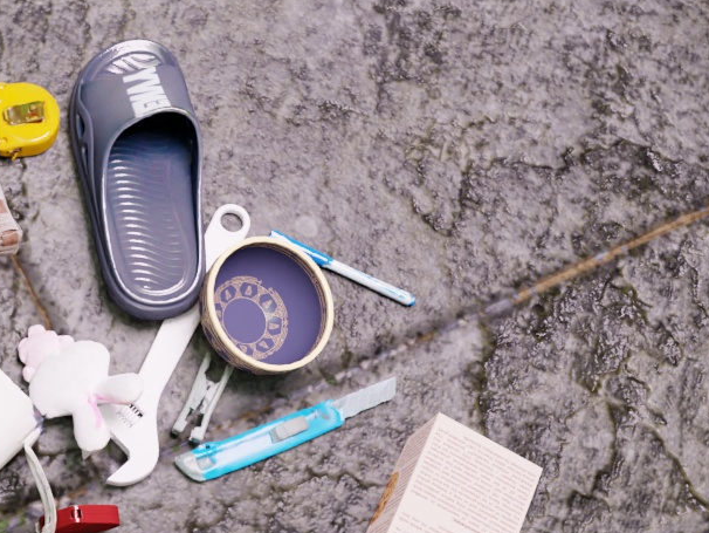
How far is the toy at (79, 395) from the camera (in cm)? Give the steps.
Opposite edges: (17, 354), (110, 433)
Real size ~ 9.8 cm
Apparent size = sqrt((110 - 17)**2 + (433 - 354)**2) = 122 px
Focal length ~ 1070 px
Depth = focal length * real size / apparent size = 1070 * 9.8 / 122 = 86.0 cm
